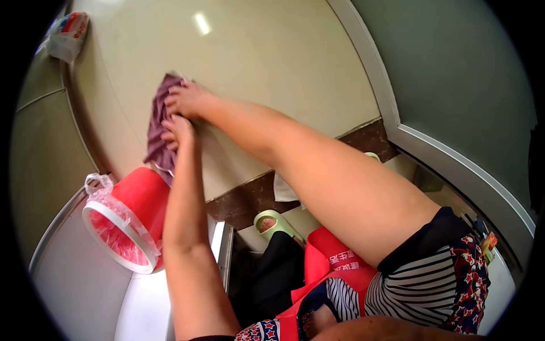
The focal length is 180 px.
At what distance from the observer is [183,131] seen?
34.3 centimetres

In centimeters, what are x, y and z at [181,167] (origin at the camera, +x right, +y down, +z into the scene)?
(-18.5, -0.4, 30.5)

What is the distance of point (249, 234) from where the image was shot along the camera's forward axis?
631mm

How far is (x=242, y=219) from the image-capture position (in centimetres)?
60.4

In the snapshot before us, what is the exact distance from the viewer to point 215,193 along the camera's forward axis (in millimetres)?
554

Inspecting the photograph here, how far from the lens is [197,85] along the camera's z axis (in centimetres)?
35.8

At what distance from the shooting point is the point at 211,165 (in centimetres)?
50.8

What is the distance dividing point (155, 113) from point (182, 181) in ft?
0.887

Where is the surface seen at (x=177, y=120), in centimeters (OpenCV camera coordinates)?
(-24.4, -12.1, 36.6)

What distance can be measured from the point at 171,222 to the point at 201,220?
0.057m

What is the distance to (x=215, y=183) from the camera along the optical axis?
1.766ft

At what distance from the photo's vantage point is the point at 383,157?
54.2 centimetres

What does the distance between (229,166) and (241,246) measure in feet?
1.216

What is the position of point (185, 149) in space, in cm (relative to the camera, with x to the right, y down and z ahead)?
(-19.1, -4.3, 32.7)

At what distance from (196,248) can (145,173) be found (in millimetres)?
379

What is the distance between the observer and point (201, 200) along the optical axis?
304 mm
